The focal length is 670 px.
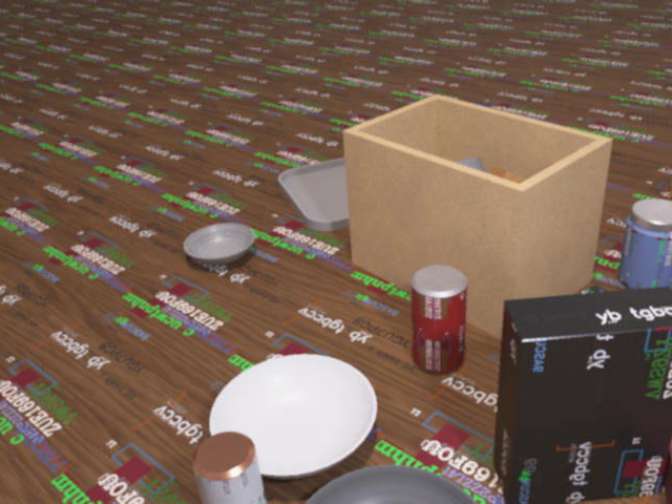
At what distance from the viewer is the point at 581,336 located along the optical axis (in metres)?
0.54

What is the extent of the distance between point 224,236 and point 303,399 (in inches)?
16.71

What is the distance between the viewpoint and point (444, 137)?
1054 millimetres

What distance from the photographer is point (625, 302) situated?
571 mm

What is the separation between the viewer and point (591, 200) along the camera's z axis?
0.87m

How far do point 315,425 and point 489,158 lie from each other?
49.0cm

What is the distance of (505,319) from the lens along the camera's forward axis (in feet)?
1.93

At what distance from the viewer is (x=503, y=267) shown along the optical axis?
2.661 feet

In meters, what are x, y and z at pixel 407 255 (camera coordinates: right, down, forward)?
(0.102, 0.005, 0.942)

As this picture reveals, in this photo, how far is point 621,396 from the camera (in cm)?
57.5

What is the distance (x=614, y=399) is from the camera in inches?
22.70

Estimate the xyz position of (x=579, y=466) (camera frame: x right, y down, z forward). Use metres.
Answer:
(0.228, 0.202, 0.619)

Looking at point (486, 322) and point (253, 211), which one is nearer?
point (486, 322)

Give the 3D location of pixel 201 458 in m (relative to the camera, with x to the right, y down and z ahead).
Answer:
(-0.112, 0.171, 0.558)

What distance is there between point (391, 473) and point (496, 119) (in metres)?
0.55

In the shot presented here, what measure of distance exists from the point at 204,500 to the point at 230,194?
80.5 cm

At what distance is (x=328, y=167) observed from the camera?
1.36 meters

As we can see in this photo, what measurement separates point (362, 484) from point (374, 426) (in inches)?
4.41

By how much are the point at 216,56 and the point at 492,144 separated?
1.46 meters
